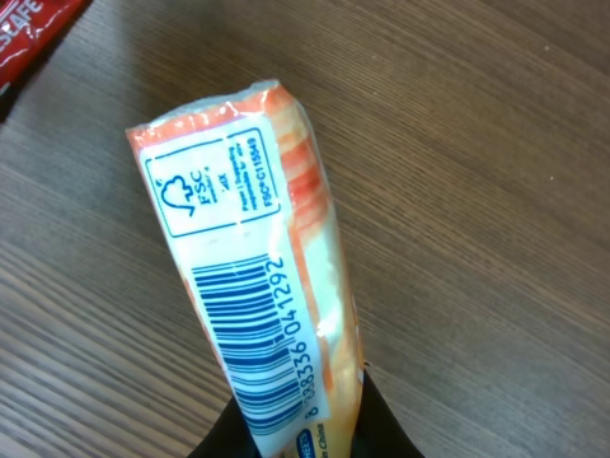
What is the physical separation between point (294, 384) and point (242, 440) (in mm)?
11

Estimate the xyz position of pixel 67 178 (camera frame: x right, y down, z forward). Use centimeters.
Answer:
(-14.0, -3.0, 24.4)

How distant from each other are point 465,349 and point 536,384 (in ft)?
0.16

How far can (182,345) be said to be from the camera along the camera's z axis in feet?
0.80

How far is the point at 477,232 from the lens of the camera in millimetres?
254

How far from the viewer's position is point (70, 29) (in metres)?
0.25

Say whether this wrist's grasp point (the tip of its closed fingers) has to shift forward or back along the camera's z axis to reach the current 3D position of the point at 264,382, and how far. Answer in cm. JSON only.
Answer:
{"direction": "back", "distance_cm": 3.4}

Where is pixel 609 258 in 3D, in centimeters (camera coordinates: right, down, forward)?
(19.3, 1.9, 25.7)

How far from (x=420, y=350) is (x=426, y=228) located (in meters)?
0.07

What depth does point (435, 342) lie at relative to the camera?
9.81 inches

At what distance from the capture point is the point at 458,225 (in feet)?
0.83

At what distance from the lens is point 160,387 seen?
24.1cm

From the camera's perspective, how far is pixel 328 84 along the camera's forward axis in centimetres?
25.4

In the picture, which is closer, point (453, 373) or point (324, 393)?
point (324, 393)

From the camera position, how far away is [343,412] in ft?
0.22

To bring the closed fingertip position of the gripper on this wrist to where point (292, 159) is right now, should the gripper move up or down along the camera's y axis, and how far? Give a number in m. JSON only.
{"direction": "up", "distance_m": 0.044}

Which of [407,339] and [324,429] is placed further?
[407,339]

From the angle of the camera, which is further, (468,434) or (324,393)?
(468,434)

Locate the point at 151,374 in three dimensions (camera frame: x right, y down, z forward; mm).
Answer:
(-89, 85, 241)

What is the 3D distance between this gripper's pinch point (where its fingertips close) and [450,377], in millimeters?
185

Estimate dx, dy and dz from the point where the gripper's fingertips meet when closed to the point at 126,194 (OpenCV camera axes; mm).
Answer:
(-107, -55, 150)

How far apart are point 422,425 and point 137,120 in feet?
0.82

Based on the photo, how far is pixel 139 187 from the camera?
0.806 feet

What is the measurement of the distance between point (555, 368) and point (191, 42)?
11.86 inches

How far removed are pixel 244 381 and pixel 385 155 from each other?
0.697 feet
